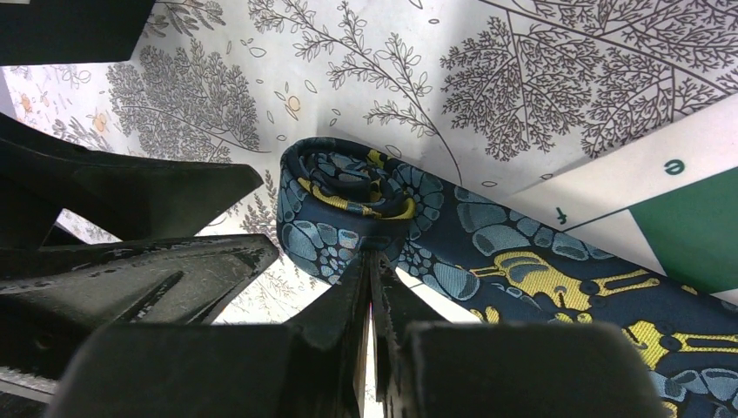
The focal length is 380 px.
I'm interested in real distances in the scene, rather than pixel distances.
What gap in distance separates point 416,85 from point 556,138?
5.6 cm

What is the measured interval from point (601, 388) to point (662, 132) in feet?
0.377

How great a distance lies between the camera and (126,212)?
18.3 cm

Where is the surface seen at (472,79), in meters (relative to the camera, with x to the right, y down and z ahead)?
(0.037, -0.049, 0.138)

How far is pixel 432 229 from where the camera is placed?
15.7 cm

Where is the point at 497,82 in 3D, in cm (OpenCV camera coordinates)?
(4.5, -4.7, 13.4)

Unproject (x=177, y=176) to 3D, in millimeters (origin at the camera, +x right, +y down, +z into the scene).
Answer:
(-95, -18, 182)

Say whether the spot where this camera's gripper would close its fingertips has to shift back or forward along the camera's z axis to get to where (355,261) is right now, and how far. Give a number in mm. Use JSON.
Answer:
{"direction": "back", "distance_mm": 18}

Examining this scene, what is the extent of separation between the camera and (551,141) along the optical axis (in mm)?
132

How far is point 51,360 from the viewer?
4.94 inches

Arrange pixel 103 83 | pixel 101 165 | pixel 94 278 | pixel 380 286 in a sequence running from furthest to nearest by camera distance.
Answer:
pixel 103 83 → pixel 101 165 → pixel 94 278 → pixel 380 286

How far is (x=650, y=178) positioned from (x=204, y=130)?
0.226 metres

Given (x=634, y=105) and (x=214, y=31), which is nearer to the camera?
(x=634, y=105)

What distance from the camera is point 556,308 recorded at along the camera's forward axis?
13.9 centimetres

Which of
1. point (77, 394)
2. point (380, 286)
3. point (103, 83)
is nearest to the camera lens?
point (77, 394)

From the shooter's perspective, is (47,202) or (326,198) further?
(47,202)

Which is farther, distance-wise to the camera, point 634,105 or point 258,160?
point 258,160

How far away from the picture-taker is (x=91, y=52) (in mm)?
221

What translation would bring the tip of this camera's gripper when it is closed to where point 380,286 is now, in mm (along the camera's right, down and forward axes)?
(3, 2, -45)

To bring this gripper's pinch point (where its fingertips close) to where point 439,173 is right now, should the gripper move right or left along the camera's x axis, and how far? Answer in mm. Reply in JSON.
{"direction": "right", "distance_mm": 29}

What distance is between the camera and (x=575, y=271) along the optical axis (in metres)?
0.130

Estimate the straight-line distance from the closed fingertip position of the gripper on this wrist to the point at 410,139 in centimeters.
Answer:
5.3

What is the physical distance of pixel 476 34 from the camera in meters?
0.132

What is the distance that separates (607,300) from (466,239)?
0.171ft

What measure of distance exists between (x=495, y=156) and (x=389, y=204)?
0.146ft

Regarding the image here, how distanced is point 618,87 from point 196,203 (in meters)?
0.188

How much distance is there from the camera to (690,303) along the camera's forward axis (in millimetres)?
116
